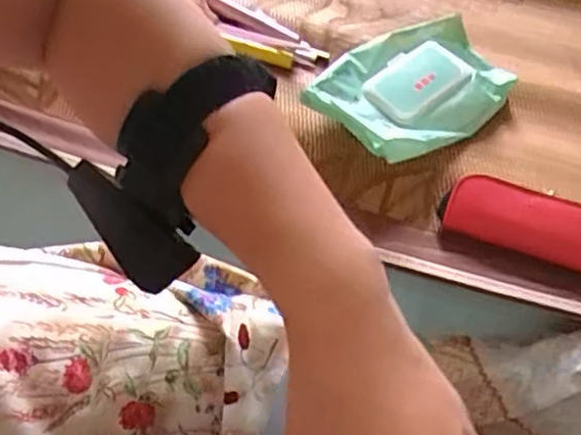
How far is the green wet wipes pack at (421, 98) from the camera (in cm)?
64.9
